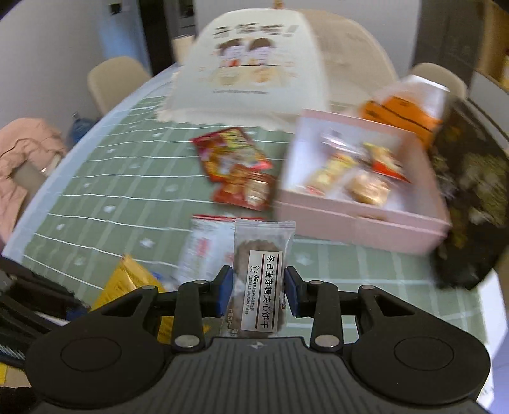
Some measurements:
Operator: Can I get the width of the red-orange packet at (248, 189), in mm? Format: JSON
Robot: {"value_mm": 66}
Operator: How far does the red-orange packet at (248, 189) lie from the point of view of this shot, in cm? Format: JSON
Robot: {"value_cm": 31.1}
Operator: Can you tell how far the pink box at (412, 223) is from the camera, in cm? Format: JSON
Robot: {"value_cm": 21.4}
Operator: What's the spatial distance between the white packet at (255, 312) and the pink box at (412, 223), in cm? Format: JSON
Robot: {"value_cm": 19.4}
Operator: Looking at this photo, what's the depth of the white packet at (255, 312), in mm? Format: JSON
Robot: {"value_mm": 127}
